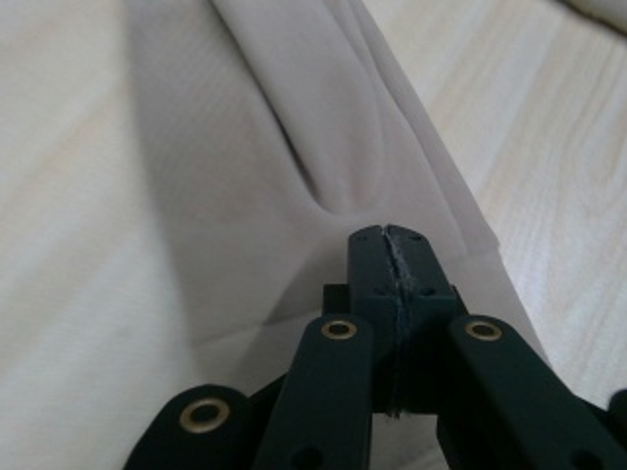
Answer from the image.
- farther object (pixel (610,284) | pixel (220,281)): Pixel (610,284).
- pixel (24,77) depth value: 5.7 inches.
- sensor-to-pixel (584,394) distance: 4.7 inches.
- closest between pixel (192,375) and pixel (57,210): Pixel (192,375).
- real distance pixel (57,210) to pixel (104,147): 0.9 inches.
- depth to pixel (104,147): 5.4 inches.
